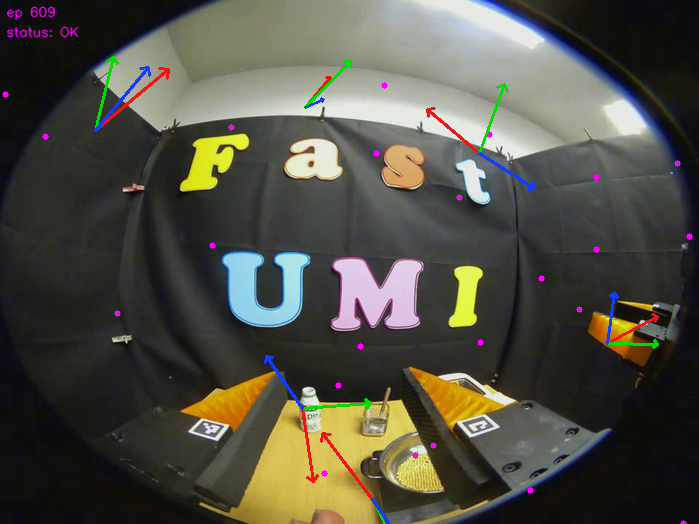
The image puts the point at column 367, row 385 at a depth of 83 centimeters.
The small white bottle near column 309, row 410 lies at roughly 51 centimeters from the camera.
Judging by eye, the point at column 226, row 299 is 76 centimeters from the camera.
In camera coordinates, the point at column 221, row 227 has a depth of 77 centimeters.
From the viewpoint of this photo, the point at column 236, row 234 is 78 centimeters away.
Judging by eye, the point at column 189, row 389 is 68 centimeters from the camera.
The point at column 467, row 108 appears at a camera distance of 113 centimeters.
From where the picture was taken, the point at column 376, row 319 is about 86 centimeters away.
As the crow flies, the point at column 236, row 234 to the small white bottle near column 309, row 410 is 71 centimeters.
